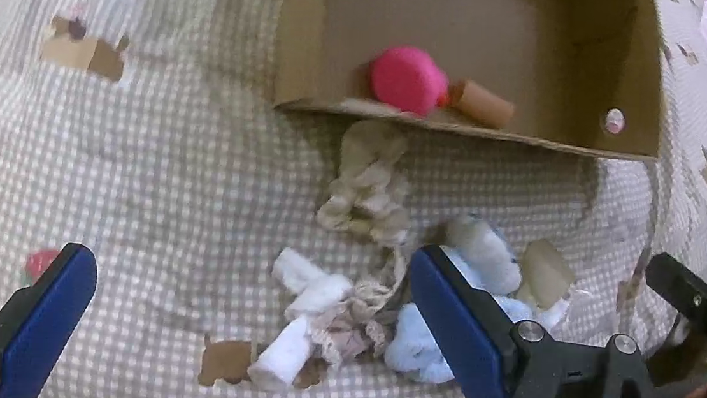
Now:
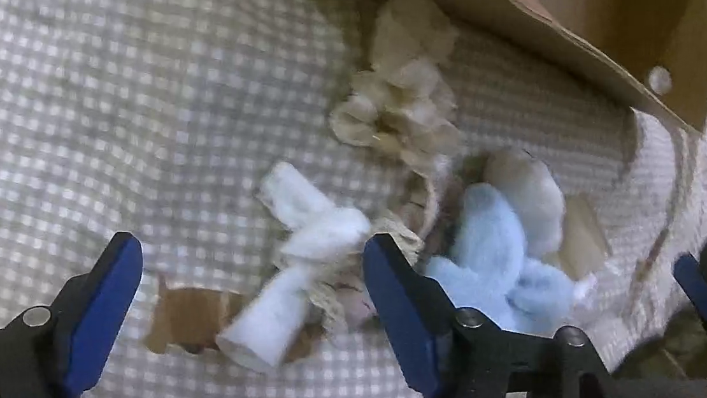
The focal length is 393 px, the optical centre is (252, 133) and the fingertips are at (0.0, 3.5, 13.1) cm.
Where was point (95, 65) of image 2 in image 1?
[150, 190]
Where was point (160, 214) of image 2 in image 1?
[204, 290]
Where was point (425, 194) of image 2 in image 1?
[394, 259]
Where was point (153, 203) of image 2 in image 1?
[198, 283]
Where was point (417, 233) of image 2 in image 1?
[390, 288]
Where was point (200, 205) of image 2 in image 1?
[232, 282]
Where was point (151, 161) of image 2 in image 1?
[196, 254]
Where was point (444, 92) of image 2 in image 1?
[399, 183]
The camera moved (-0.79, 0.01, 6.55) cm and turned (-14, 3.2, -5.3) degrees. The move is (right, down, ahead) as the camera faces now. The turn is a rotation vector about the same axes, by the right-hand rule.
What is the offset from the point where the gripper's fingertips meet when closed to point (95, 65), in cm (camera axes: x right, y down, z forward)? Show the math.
Same point in image 1: (150, 190)
Lens distortion: too large to triangulate
Depth by eye ≈ 13.8 cm
Right of the camera ≈ -5.9 cm
Down from the camera ≈ -2.6 cm
Offset = (right, down, depth) - fingertips = (-5.9, -2.6, 13.8) - (0.0, 3.5, 13.1) = (-5.9, -6.1, 0.7) cm
Is that point where the fingertips would close? no
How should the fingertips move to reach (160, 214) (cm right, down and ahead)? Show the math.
Same point in image 1: (204, 290)
Lens distortion: too large to triangulate
Depth by eye ≈ 13.9 cm
Right of the camera ≈ -3.4 cm
Down from the camera ≈ 3.0 cm
Offset = (right, down, depth) - fingertips = (-3.4, 3.0, 13.9) - (0.0, 3.5, 13.1) = (-3.4, -0.5, 0.8) cm
Is that point where the fingertips would close? maybe
